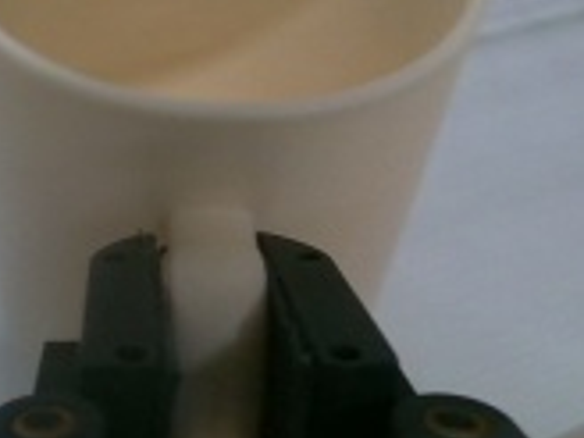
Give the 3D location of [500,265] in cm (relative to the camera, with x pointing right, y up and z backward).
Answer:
(5.1, -1.2, -20.9)

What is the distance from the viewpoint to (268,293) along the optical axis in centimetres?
9.1

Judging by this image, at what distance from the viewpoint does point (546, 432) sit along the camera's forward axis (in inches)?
7.00

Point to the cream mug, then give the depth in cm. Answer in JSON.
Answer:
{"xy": [211, 58], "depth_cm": 19.2}

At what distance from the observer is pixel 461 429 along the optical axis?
7.5cm

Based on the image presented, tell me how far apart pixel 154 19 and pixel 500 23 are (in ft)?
0.479

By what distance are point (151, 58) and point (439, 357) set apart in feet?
0.321

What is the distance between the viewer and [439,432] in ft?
0.241

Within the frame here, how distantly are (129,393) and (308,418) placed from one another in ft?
0.058

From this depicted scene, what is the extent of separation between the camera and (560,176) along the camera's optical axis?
236 millimetres

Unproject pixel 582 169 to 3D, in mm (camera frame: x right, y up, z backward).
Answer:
(79, 14, -240)

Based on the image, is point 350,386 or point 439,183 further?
point 439,183

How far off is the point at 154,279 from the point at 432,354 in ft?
0.359

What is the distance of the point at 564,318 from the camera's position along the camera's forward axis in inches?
7.89

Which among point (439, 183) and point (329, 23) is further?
point (439, 183)

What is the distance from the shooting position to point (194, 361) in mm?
88

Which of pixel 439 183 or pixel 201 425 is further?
pixel 439 183

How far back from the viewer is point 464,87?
257 mm
